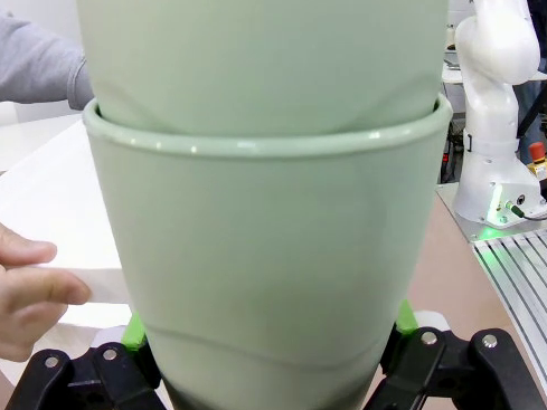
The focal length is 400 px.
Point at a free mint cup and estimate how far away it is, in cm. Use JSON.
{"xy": [269, 250], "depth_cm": 6.9}
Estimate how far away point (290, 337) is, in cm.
7.9
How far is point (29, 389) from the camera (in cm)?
8.0
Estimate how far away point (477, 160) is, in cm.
68.8
